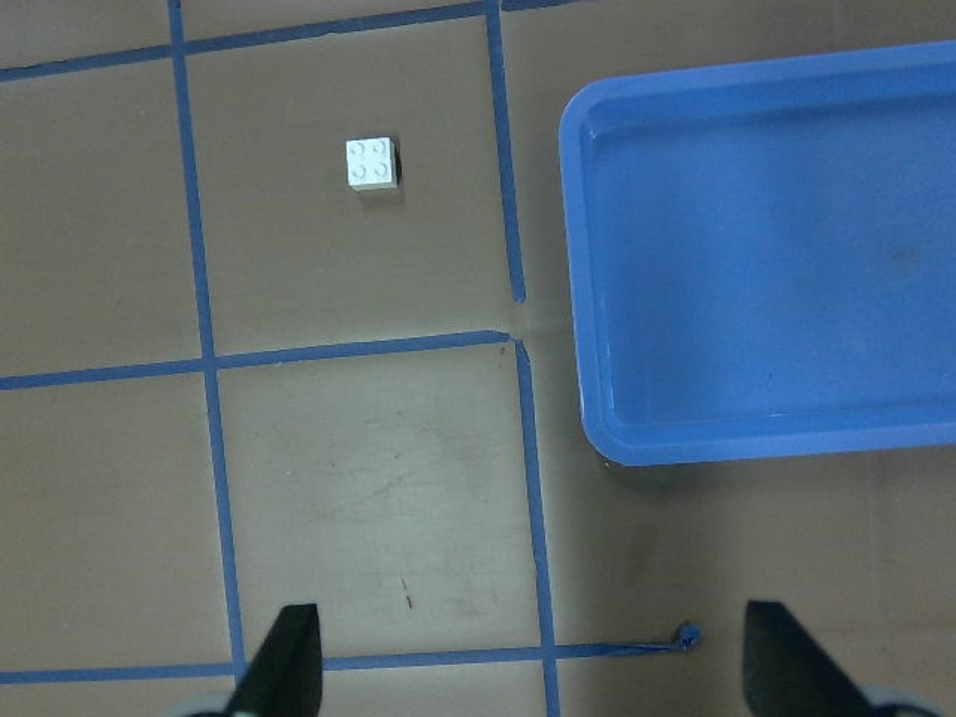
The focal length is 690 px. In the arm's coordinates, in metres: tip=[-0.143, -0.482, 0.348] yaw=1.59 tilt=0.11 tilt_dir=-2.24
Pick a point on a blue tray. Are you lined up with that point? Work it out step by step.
Blue tray: pixel (762, 208)
Where the gripper would land: (541, 421)
Gap right in the picture ≈ 0.158 m
Gap up in the picture ≈ 0.154 m
Picture right, in the arm's axes = (cos(yaw), sin(yaw)) = (cos(1.59), sin(1.59)) = (-0.019, 1.000)
Picture up, in the arm's axes = (-sin(yaw), cos(yaw)) = (-1.000, -0.019)
Move = gap right × picture right + gap up × picture up = 0.158 × (-0.019, 1.000) + 0.154 × (-1.000, -0.019) = (-0.157, 0.155) m
New position = tip + move = (-0.143, -0.482) + (-0.157, 0.155) = (-0.300, -0.327) m
Distance to move = √((-0.157)² + 0.155²) = 0.221 m
Lined up (within 0.02 m)? 0.221 ≥ 0.02, so no
